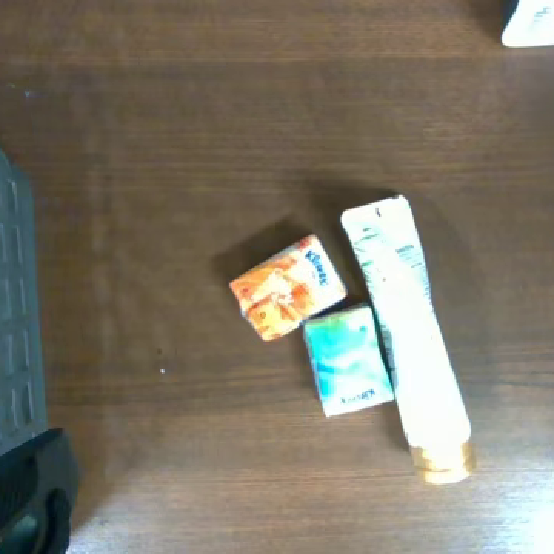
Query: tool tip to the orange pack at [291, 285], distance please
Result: 280 millimetres.
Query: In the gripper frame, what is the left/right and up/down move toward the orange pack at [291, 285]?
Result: Left: 26 millimetres and down: 97 millimetres.
